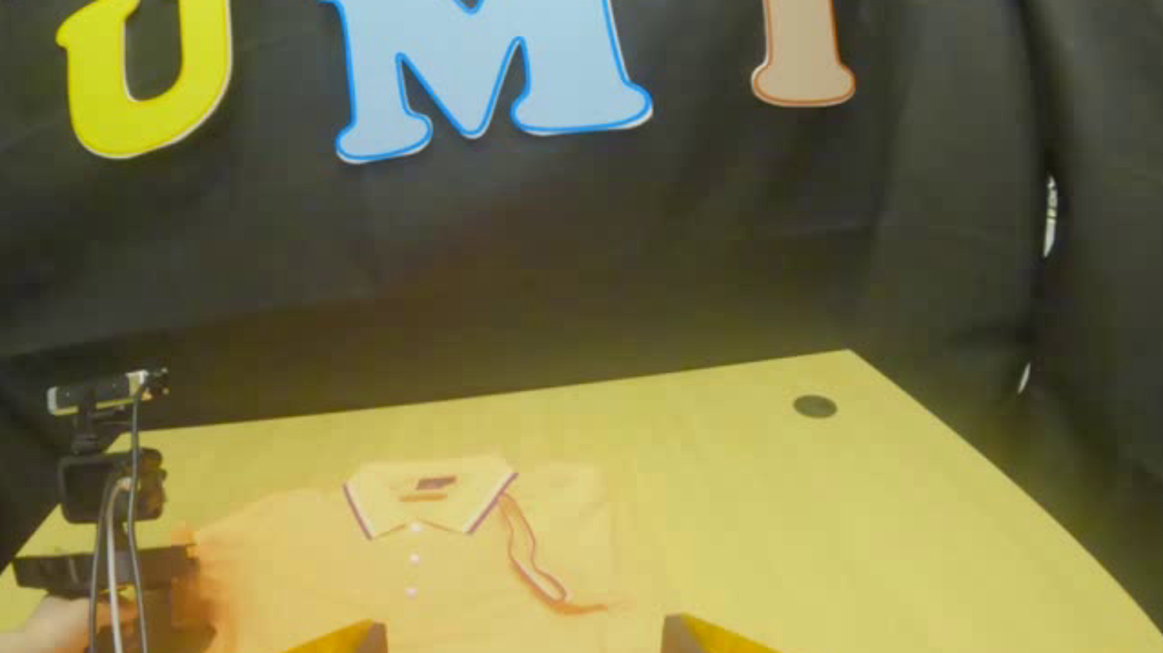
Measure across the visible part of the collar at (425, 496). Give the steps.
Actual size: about 15.2 cm
Edges: (351, 502), (503, 491)
Size in pixels = sqrt((503 - 351)^2 + (502 - 491)^2) = 152 px
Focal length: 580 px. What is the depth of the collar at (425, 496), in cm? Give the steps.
Distance = focal length * actual size / size in pixels = 580 * 15.2 / 152 = 58.0 cm
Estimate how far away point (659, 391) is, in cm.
70.9
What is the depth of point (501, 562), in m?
0.464
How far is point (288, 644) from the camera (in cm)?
38.5
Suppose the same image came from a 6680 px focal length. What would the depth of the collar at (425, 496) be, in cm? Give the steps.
Distance = focal length * actual size / size in pixels = 6680 * 15.2 / 152 = 668.0 cm
